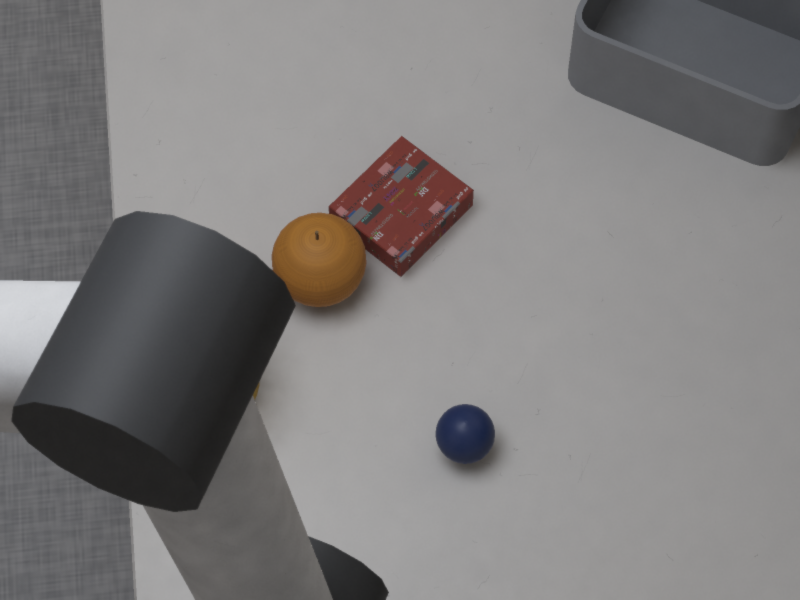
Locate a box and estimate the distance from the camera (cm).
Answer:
(403, 205), 153.0 cm

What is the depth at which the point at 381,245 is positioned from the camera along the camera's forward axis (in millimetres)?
1515

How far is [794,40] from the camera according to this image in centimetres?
162.4

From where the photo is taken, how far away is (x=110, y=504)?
2.256m

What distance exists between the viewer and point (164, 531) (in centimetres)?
100.0

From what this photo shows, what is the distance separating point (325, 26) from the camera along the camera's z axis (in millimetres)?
1634

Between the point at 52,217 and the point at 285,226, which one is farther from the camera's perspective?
the point at 52,217

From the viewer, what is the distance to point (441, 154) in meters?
1.580

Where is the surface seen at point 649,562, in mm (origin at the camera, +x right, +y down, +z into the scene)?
(176, 185, 1427)

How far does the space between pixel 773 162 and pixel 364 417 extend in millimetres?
382

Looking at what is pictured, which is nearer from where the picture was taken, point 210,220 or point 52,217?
point 210,220

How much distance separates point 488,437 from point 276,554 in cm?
41.9

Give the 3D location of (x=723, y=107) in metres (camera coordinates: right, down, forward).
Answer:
(0.245, -0.146, 1.529)

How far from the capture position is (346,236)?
4.853 feet

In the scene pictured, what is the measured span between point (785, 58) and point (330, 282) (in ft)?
1.400

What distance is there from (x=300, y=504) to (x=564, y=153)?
0.354 meters

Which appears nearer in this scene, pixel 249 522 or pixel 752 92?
pixel 249 522

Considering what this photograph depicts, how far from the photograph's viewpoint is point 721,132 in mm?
1558
